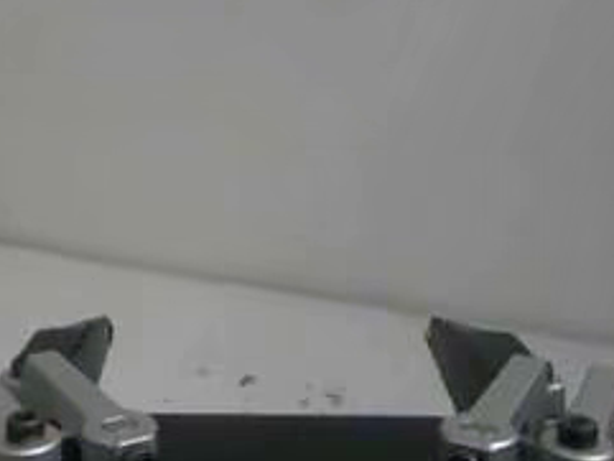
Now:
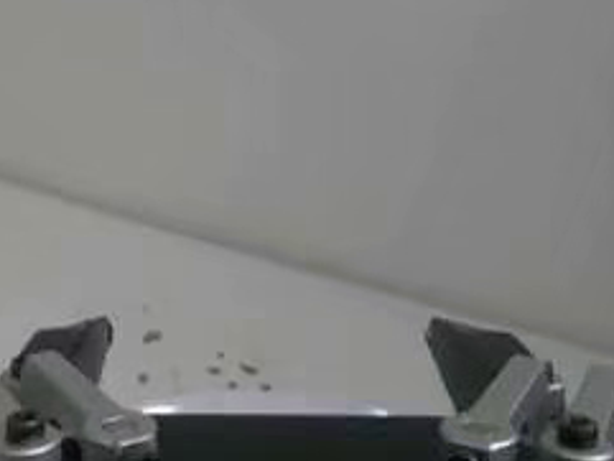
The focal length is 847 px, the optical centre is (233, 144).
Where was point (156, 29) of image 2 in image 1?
[210, 112]
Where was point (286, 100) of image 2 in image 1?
[332, 161]
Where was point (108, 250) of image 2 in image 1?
[193, 311]
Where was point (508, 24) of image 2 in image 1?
[518, 74]
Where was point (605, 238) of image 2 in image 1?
out of view
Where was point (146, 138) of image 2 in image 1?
[212, 208]
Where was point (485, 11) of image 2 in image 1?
[496, 66]
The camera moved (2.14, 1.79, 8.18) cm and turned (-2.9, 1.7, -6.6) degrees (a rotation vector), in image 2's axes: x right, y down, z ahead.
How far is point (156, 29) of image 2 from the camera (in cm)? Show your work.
Match in image 1: (210, 112)
Lens distortion: small
Corrected for the turn = (210, 112) rotated by (2.9, -1.7, 6.6) degrees = (191, 65)
Shift in y = 65 − 29 = 36 px
Pixels from centre = 65 − 144 = -79 px
Depth = (focal length × move down − pixels from centre × move ahead) ÷ shift = (847 × 1.79 − (-79) × 8.18) ÷ 36 = (1516.13 − (-646.22)) ÷ 36 = 2162.35 ÷ 36 = 60.1 cm
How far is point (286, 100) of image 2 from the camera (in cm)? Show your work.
Match in image 1: (332, 161)
Lens distortion: small
Corrected for the turn = (332, 161) rotated by (2.9, -1.7, 6.6) degrees = (307, 128)
Shift in y = 128 − 100 = 28 px
Pixels from centre = 128 − 144 = -16 px
Depth = (focal length × move down − pixels from centre × move ahead) ÷ shift = (847 × 1.79 − (-16) × 8.18) ÷ 28 = (1516.13 − (-130.88)) ÷ 28 = 1647.01 ÷ 28 = 58.8 cm
